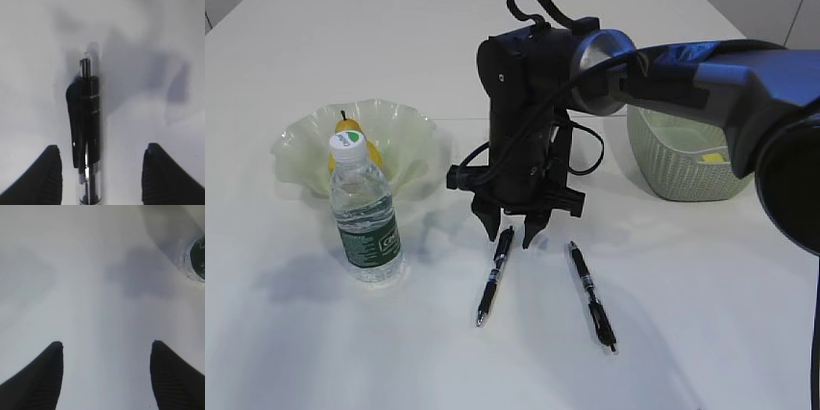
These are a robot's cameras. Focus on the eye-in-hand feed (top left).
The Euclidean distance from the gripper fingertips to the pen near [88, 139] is 0.019 metres.
